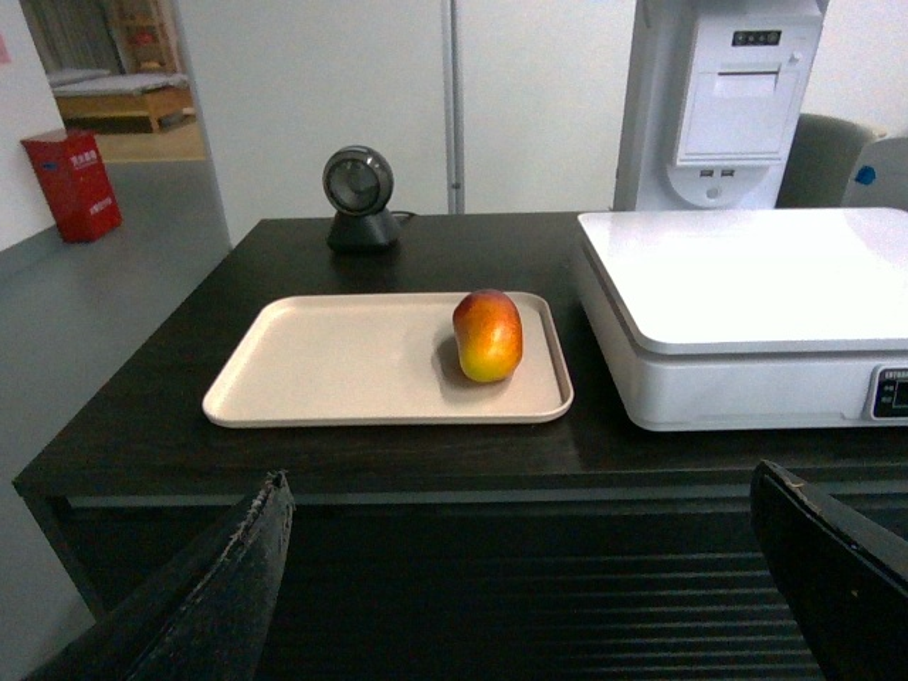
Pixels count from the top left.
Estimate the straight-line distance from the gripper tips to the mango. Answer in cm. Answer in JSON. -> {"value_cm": 37.3}
